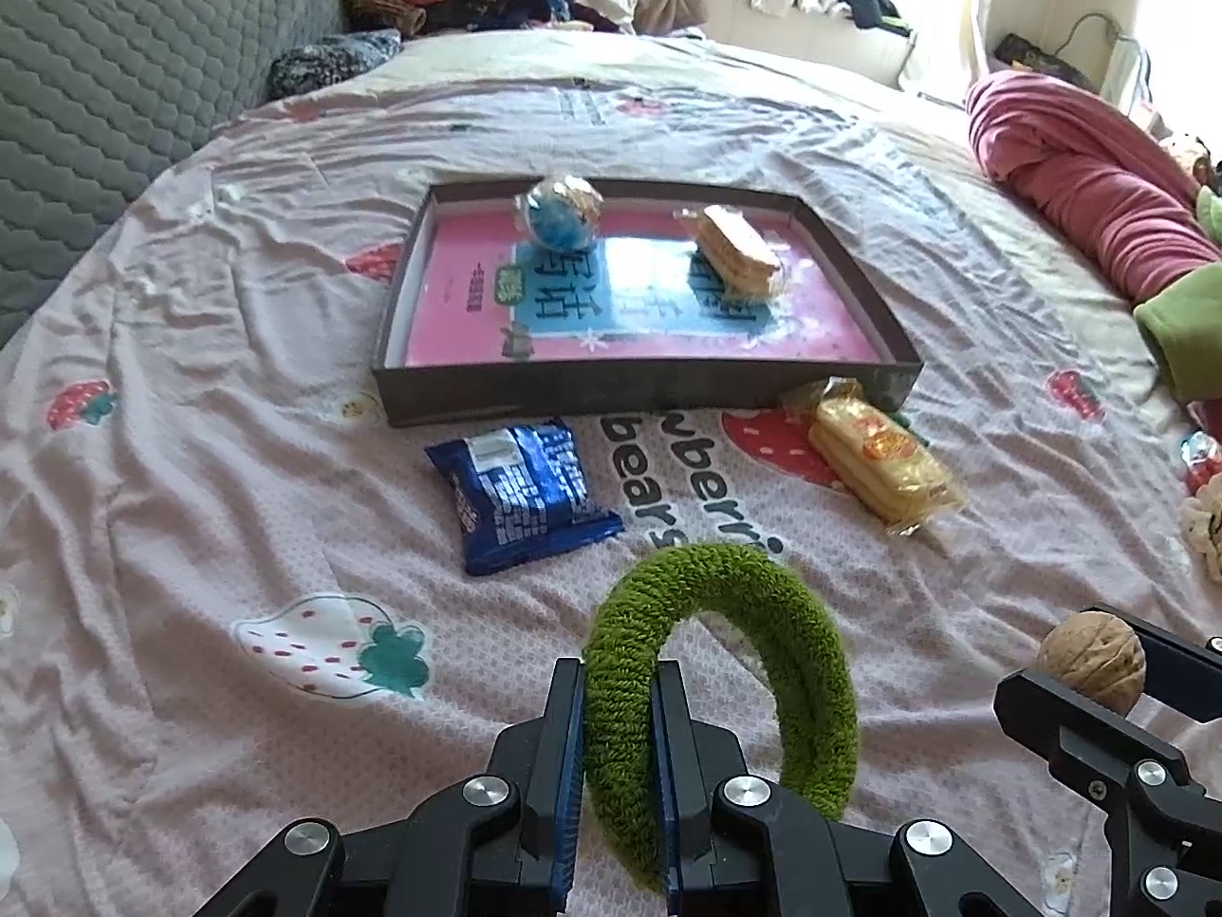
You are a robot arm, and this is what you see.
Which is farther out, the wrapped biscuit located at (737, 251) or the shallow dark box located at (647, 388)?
The wrapped biscuit.
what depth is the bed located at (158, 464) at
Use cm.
About 23.6 cm.
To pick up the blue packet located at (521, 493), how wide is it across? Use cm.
About 5.8 cm.
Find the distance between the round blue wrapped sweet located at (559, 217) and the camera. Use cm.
About 34.0 cm.
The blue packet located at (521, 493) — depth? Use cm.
About 24.0 cm.
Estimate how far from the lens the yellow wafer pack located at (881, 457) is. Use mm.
About 256 mm.
